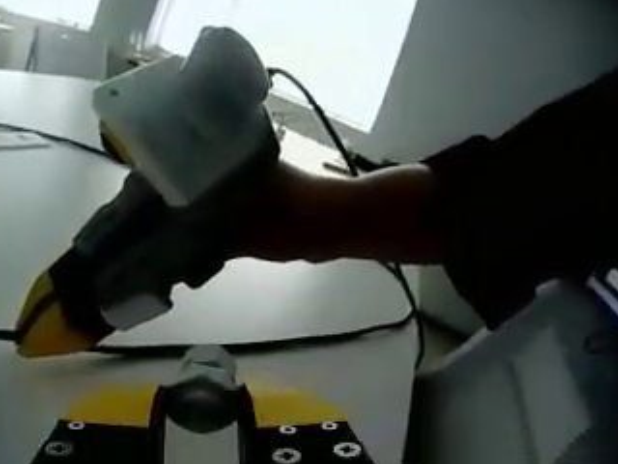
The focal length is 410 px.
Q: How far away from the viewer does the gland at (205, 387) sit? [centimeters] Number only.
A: 11.0
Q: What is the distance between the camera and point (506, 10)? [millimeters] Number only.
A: 2058
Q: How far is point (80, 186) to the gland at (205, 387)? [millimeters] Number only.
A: 423
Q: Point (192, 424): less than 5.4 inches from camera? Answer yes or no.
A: Yes
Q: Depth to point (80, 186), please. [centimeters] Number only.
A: 43.8
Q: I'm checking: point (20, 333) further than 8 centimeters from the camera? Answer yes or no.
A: Yes
